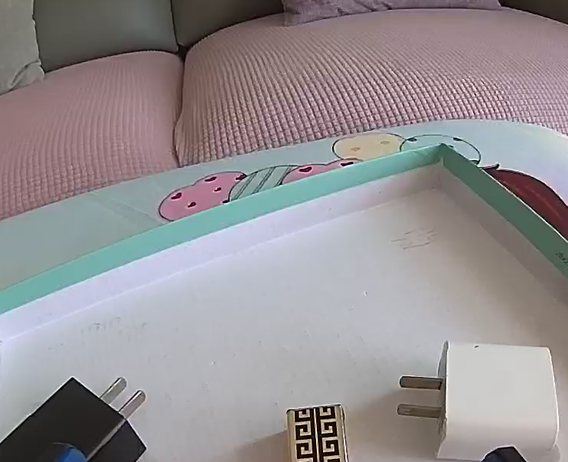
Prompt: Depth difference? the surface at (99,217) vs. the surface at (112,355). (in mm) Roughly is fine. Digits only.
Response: 104

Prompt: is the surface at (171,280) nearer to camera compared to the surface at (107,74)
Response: Yes.

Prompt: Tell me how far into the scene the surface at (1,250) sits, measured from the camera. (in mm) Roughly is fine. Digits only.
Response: 305

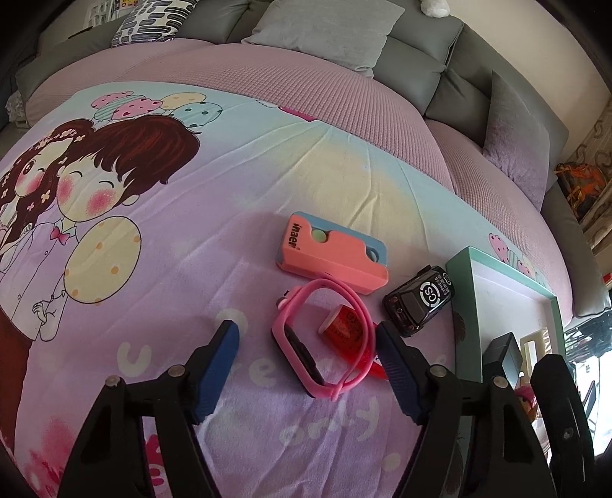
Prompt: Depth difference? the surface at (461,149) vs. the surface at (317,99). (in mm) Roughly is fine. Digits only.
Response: 177

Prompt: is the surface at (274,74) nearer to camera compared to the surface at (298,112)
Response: No.

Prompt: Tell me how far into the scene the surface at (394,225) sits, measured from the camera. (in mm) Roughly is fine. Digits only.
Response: 192

